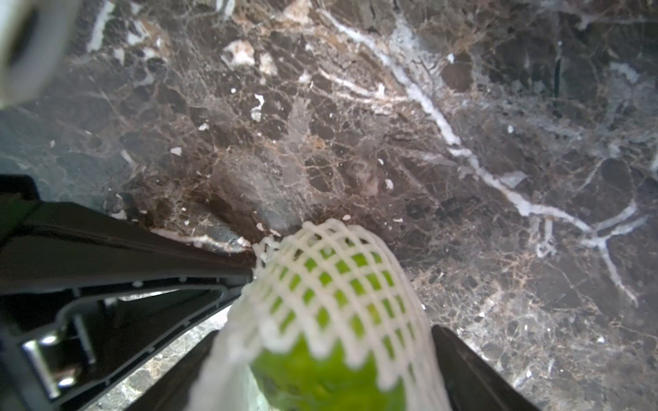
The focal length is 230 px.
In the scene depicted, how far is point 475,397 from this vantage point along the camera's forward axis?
2.61 inches

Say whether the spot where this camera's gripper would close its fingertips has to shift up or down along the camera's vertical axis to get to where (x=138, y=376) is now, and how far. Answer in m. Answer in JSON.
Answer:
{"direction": "down", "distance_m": 0.052}

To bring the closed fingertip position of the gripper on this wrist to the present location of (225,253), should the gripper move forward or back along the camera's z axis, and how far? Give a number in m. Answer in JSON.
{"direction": "forward", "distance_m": 0.041}

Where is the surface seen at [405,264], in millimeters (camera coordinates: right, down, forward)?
(46, 29, 134)

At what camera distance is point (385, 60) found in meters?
0.12

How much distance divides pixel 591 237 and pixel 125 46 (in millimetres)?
268

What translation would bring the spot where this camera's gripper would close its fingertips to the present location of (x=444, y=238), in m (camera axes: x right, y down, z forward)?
(0.067, -0.036, 0.036)

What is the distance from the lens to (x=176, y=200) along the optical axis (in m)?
0.13

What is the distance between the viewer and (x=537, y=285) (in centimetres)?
13.4

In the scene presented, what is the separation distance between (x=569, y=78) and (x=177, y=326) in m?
0.22

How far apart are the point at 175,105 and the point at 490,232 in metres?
0.18

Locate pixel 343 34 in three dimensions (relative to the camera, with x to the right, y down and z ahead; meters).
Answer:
(0.009, -0.082, 0.115)

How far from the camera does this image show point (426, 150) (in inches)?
4.85

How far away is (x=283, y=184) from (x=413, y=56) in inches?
3.56

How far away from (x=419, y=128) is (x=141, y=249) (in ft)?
0.46

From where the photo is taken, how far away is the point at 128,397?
0.16 m

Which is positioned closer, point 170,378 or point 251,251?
point 170,378

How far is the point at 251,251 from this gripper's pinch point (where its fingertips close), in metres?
0.07

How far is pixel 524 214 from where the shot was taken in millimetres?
127

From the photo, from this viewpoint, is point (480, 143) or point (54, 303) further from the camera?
point (480, 143)

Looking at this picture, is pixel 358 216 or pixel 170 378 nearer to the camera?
pixel 170 378

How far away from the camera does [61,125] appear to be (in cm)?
12.7

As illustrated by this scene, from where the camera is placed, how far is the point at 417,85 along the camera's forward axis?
0.12 metres

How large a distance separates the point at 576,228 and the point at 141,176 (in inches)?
9.65

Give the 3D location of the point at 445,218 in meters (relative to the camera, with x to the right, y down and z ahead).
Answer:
(0.067, 0.004, 0.129)
